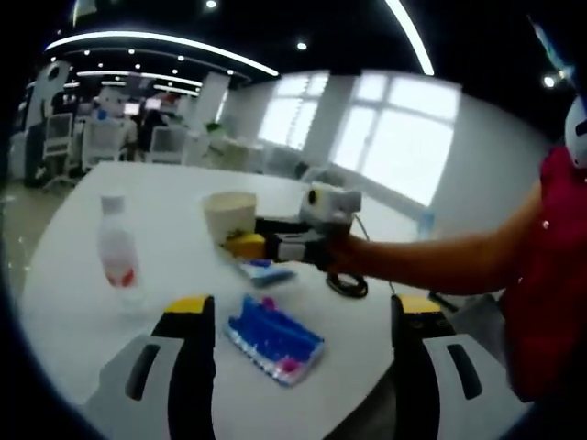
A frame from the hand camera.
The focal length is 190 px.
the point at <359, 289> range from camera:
42.4 centimeters.
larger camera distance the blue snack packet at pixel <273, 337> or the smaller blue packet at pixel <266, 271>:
The smaller blue packet.
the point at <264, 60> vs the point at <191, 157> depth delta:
104.9 centimeters.
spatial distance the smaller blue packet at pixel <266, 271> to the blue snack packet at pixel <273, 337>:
16.0 centimeters.
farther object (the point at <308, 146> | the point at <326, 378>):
The point at <308, 146>.
